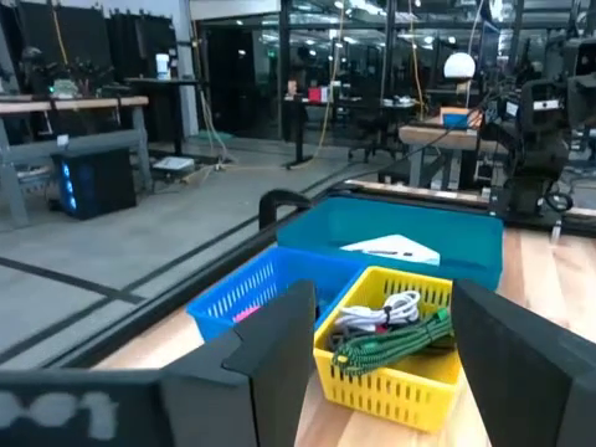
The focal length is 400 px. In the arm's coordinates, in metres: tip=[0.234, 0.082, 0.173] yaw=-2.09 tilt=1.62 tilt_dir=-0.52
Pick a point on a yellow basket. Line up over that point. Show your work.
Yellow basket: at (406, 391)
Spot straight below the gripper: below the image
Gap right in the image ≈ 0.033 m
Gap up in the image ≈ 0.133 m
Image right, in the arm's axes = (cos(yaw), sin(yaw)) = (cos(-2.09), sin(-2.09)) = (-0.496, -0.868)
Image up, in the arm's axes = (-sin(yaw), cos(yaw)) = (0.868, -0.496)
Move = gap right · image right + gap up · image up = 0.033 · (-0.496, -0.868) + 0.133 · (0.868, -0.496) = (0.099, -0.095) m
Target = tip + move = (0.234, 0.082) + (0.099, -0.095) = (0.333, -0.013) m
Distance to move = √(0.099² + (-0.095)²) = 0.137 m
Lined up before moving (within 0.02 m)? 0.137 ≥ 0.02, so no
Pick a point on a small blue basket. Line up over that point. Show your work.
Small blue basket: at (286, 266)
Spot straight below the gripper: below the image
Gap right in the image ≈ -0.078 m
Gap up in the image ≈ 0.324 m
Image right, in the arm's axes = (cos(yaw), sin(yaw)) = (cos(-2.09), sin(-2.09)) = (-0.496, -0.868)
Image up, in the arm's axes = (-sin(yaw), cos(yaw)) = (0.868, -0.496)
Move = gap right · image right + gap up · image up = -0.078 · (-0.496, -0.868) + 0.324 · (0.868, -0.496) = (0.320, -0.093) m
Target = tip + move = (0.234, 0.082) + (0.320, -0.093) = (0.554, -0.011) m
Distance to move = √(0.320² + (-0.093)²) = 0.333 m
Lined up before moving (within 0.02 m)? 0.333 ≥ 0.02, so no
